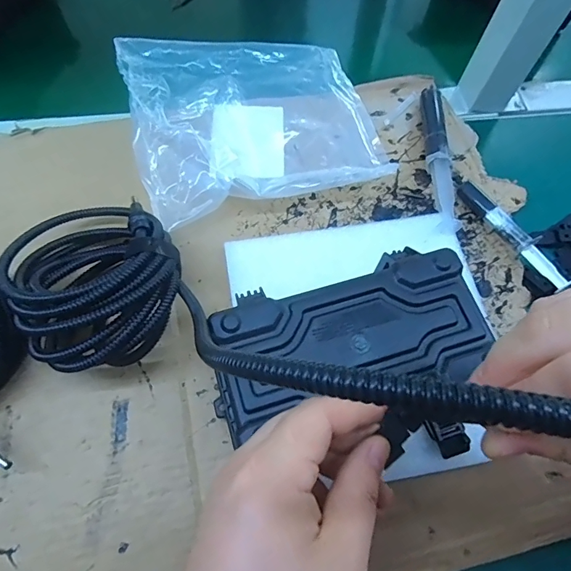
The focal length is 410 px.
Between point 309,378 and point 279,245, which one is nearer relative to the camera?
point 309,378

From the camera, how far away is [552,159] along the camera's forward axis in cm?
43.9

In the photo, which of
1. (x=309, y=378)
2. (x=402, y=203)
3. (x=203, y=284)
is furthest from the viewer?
(x=402, y=203)

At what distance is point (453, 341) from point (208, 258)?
20.8 cm

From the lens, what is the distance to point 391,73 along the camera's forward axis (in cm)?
86.8

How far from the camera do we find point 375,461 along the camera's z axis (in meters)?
0.18

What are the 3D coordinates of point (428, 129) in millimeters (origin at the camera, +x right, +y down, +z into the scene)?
(138, -151, 401)

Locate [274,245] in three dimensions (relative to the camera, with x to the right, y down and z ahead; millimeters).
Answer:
(-10, -34, 353)

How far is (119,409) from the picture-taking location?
0.30m

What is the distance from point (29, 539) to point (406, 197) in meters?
0.39

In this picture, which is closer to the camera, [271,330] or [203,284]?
[271,330]

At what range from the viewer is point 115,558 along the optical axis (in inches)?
10.50

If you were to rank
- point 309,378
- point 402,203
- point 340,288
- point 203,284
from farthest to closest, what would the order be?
point 402,203 → point 203,284 → point 340,288 → point 309,378

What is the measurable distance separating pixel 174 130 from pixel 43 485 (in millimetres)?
290

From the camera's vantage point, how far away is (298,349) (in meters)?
0.23

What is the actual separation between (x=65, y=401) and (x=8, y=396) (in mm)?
42

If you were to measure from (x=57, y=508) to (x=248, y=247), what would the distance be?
0.23 metres

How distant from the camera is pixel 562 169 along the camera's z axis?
1.446 feet

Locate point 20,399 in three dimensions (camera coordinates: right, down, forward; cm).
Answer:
(-19.4, 8.4, 30.4)

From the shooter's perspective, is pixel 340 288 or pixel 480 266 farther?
pixel 480 266

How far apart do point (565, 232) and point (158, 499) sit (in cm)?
39.5

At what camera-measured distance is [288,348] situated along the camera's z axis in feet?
0.77

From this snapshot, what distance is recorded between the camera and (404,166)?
1.315ft
